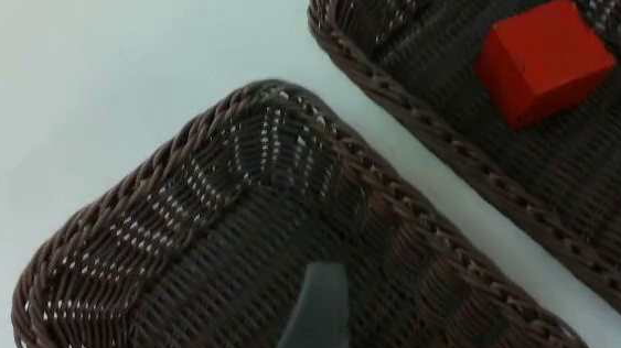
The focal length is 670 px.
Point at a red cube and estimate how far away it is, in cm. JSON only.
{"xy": [545, 60], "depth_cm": 37.1}
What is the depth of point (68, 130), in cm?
42.9
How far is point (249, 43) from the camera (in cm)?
45.6
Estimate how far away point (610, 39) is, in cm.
43.6
